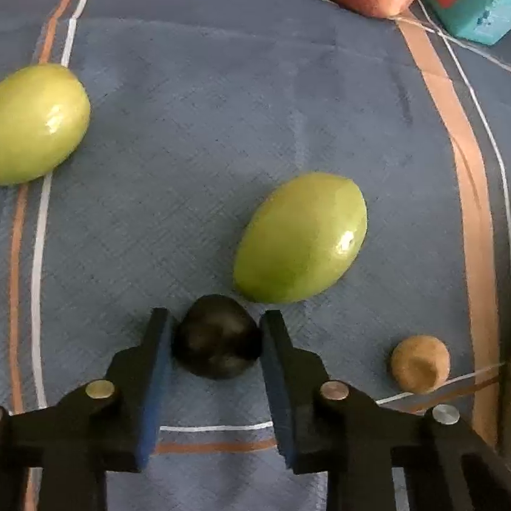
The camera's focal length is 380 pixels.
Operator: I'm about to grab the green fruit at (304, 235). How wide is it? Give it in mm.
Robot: 36 mm
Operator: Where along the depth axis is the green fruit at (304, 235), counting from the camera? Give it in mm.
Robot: 113 mm
